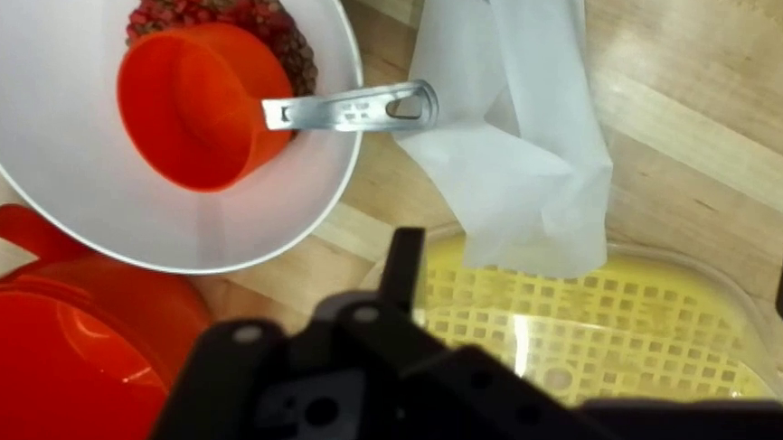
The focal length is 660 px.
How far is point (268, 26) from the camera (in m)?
0.309
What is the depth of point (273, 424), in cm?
10.5
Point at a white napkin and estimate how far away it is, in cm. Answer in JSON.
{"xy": [511, 155], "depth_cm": 33.0}
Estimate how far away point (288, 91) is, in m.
0.300
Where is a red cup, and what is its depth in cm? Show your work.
Position in the image: (202, 71)
Edge pixels: (134, 146), (272, 54)
Size in the image = √((272 − 134)² + (146 − 54)²) = 166 px
Actual size ≈ 7.9 cm
Depth = focal length × actual size ÷ size in the image = 660 × 7.9 ÷ 166 = 31.4 cm
